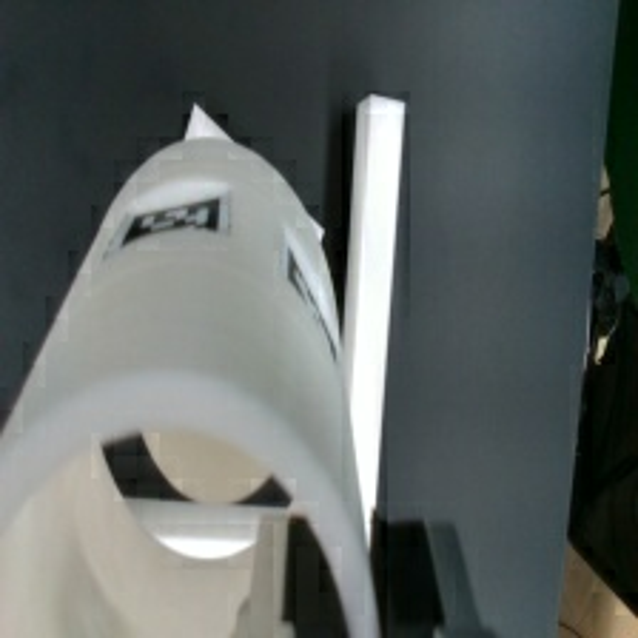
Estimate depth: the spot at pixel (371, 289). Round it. 26 centimeters from the camera.
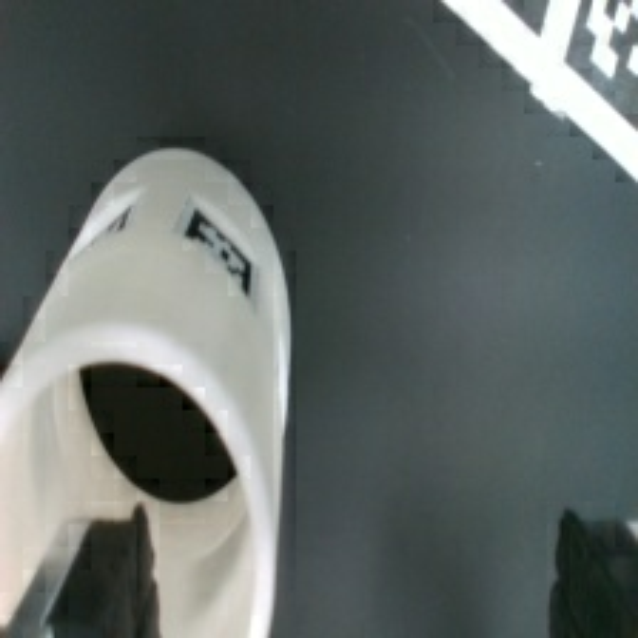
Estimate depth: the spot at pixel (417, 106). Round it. 19 centimeters from the camera.
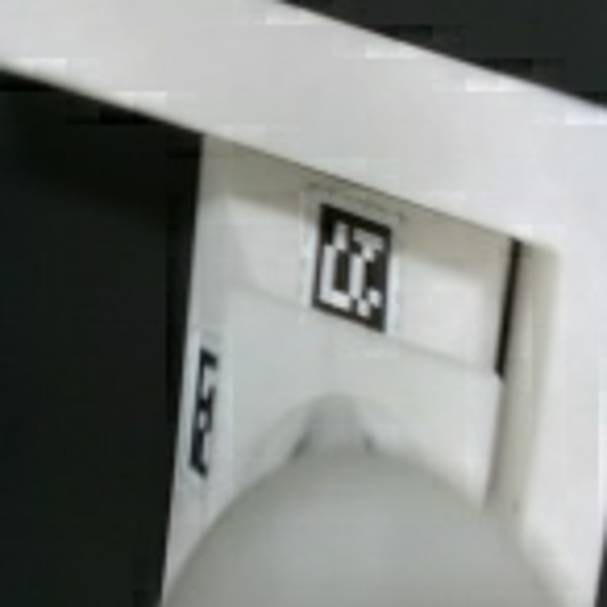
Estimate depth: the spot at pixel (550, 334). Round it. 16 centimeters from the camera.
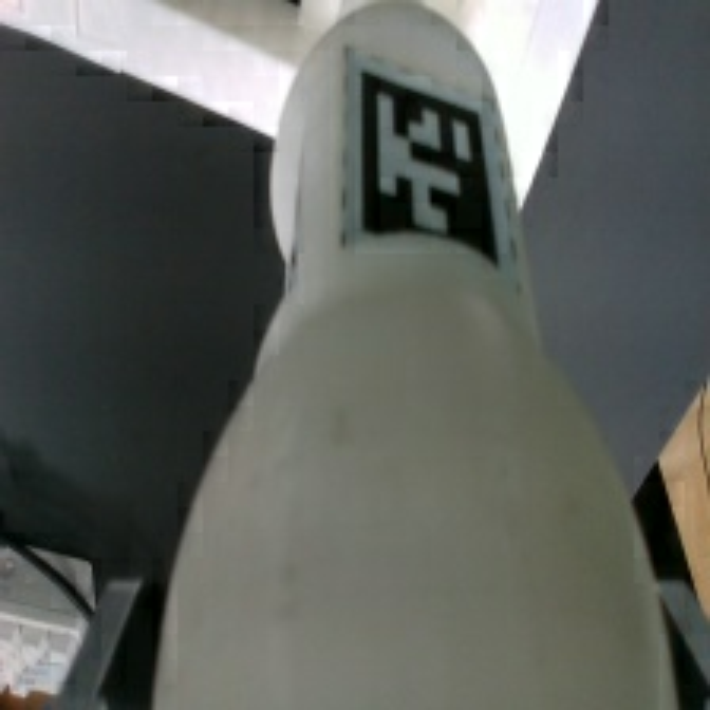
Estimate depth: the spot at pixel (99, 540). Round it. 38 centimeters from the camera.
